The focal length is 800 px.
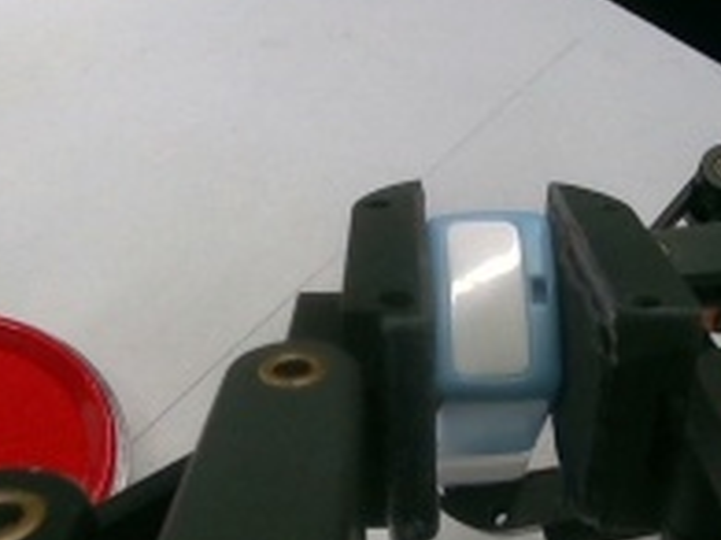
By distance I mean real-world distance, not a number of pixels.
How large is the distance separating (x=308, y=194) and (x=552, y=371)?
186 millimetres

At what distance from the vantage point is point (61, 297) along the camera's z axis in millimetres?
221

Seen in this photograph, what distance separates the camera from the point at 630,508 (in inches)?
3.50

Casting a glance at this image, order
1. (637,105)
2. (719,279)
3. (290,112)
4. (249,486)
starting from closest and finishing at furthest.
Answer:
(249,486), (719,279), (290,112), (637,105)

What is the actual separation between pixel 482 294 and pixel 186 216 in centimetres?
16.9

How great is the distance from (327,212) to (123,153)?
67 mm

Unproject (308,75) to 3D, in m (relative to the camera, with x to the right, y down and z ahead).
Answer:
(-0.019, -0.075, 0.322)

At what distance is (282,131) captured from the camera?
0.967 ft

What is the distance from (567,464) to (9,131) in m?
0.22

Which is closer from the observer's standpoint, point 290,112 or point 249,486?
point 249,486

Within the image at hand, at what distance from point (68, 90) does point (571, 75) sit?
8.69 inches

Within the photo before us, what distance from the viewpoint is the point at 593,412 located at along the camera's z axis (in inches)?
3.39

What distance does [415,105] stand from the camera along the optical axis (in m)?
0.33

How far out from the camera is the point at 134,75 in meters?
0.29

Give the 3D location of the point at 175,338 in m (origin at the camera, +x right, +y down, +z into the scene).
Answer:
(-0.050, 0.019, 0.222)

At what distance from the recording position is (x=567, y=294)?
0.10 metres

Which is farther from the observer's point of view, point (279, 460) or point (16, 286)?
point (16, 286)

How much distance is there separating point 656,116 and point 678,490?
320 millimetres

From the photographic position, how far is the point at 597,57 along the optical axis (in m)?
0.39

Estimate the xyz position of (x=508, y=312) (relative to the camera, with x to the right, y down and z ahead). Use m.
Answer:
(0.019, 0.005, 0.100)

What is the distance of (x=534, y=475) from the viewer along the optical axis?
128mm

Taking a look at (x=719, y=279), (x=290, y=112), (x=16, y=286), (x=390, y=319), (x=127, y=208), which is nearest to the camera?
(x=390, y=319)

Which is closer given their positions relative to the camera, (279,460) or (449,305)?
(279,460)
